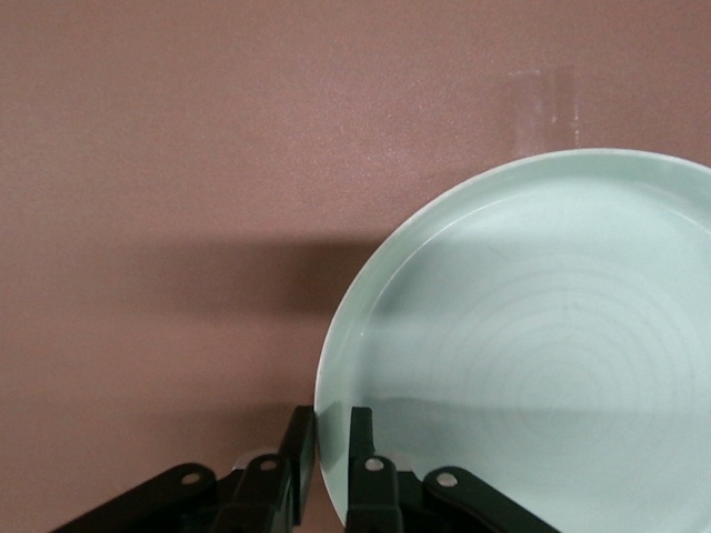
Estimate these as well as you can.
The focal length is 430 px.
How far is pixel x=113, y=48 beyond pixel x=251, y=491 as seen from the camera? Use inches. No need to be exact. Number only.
2
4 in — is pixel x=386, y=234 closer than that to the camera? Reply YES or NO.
NO
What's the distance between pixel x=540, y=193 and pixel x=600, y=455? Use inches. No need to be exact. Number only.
4
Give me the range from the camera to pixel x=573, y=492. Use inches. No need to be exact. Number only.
6
